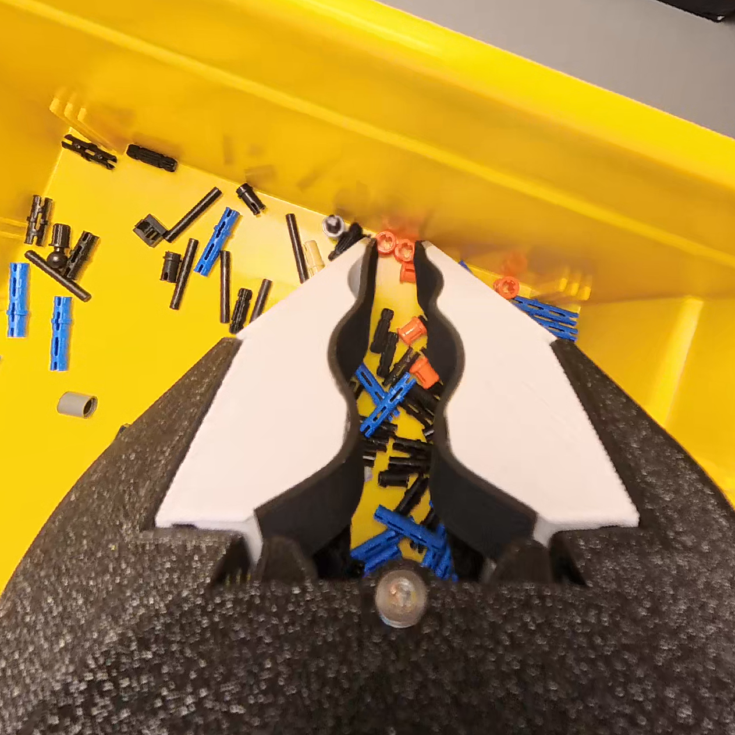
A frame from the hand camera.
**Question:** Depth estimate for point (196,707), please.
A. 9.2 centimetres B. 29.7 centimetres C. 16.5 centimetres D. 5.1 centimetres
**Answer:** D. 5.1 centimetres

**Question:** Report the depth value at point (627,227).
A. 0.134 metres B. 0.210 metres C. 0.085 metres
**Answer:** C. 0.085 metres

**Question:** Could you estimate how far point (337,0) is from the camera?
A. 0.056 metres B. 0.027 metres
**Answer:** A. 0.056 metres

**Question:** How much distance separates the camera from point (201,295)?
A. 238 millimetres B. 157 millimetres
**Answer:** B. 157 millimetres

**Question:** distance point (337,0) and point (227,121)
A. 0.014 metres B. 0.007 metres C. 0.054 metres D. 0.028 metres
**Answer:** C. 0.054 metres

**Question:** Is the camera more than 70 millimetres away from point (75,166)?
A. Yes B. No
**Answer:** A. Yes

